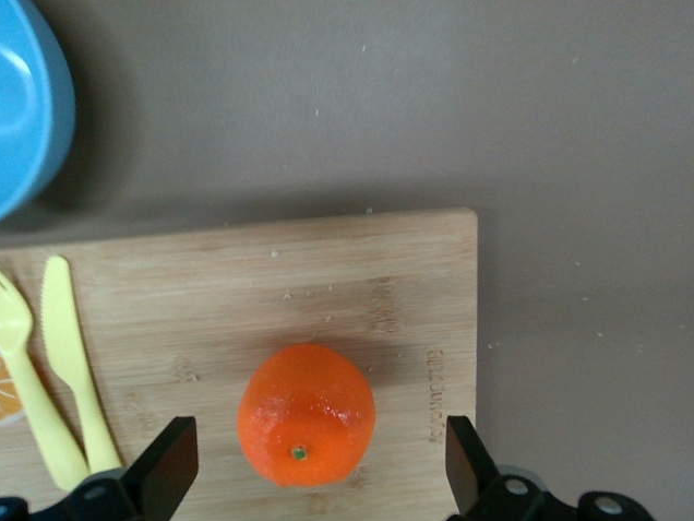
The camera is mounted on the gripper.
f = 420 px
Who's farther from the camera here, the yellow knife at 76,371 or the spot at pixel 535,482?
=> The yellow knife at 76,371.
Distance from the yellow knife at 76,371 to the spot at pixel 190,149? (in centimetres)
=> About 14.7 centimeters.
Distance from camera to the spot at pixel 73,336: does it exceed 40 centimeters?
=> Nope.
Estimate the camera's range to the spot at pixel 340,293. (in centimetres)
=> About 24.4 centimeters.
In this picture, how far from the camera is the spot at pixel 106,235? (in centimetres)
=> About 24.3 centimeters.
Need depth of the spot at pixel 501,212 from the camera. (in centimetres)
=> About 25.0 centimeters.
